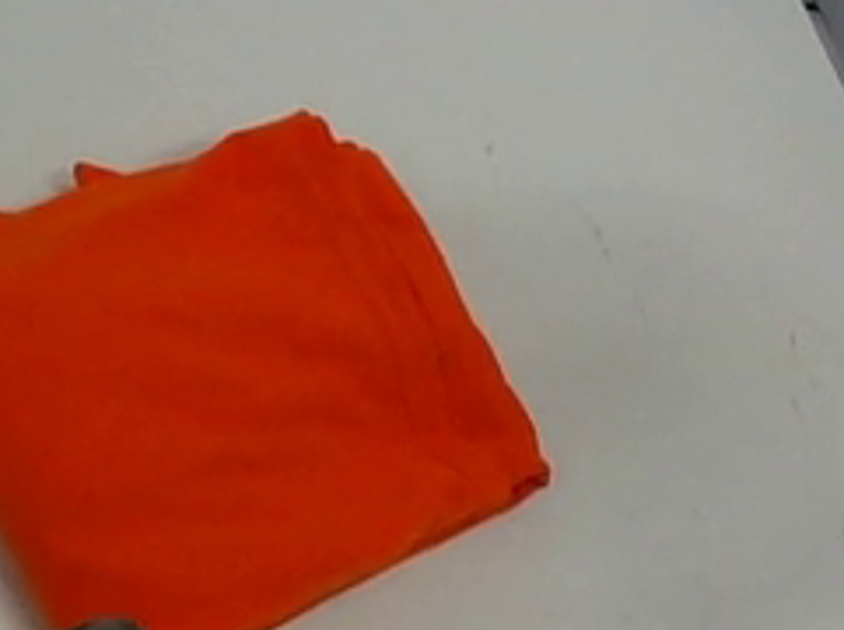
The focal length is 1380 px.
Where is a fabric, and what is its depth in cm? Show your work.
Location: (218, 390)
Opposite edges: (99, 169), (319, 599)
Size in pixels = sqrt((319 - 99)^2 + (599 - 169)^2) = 483 px
Physical size ≈ 17.0 cm
Depth = focal length * physical size / size in pixels = 1380 * 17.0 / 483 = 48.6 cm
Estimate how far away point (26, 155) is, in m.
0.494
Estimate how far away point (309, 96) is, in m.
0.591
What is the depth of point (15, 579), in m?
0.430
